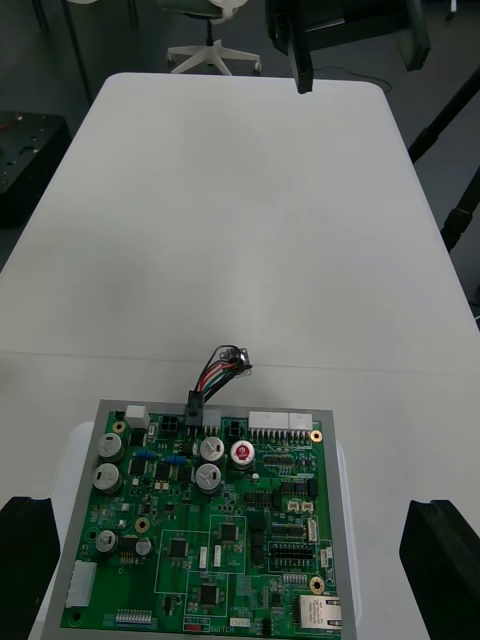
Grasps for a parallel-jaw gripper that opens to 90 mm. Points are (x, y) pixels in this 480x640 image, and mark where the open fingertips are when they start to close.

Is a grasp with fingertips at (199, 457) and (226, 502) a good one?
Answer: No

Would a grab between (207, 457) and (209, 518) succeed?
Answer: No

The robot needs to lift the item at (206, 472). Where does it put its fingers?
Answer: [[165, 479], [250, 485]]

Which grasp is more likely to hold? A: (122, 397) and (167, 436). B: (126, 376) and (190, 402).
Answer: A

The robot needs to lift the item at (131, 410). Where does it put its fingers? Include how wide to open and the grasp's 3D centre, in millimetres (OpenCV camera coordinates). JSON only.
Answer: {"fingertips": [[133, 439], [147, 404]], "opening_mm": 30, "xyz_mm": [-74, 80, 312]}

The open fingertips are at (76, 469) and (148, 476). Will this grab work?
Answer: Yes

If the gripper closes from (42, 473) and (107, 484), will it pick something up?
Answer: No

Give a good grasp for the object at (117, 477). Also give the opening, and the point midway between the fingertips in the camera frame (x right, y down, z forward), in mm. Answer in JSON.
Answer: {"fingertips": [[67, 481], [153, 478]], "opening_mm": 64, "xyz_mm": [-91, 117, 288]}

